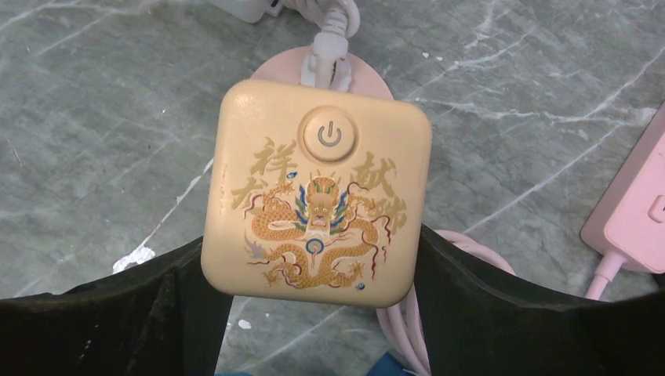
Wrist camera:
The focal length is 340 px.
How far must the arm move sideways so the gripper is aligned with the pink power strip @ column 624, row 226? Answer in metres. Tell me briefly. Approximately 0.189m to the right.
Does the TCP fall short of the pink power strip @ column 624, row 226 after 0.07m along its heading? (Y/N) N
